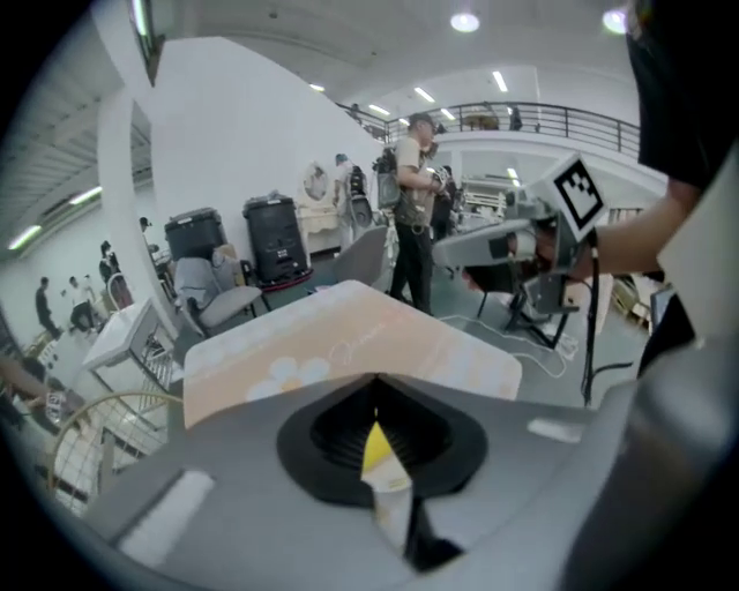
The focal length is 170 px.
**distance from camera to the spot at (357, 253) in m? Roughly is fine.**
0.9

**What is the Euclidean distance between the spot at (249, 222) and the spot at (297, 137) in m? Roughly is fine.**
1.6

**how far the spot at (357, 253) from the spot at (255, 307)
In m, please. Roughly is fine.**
1.4

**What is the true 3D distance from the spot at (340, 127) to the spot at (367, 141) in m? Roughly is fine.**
0.7

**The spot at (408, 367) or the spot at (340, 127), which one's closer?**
spot at (408, 367)

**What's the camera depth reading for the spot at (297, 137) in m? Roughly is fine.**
2.0

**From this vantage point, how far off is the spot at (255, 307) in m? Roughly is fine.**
1.6

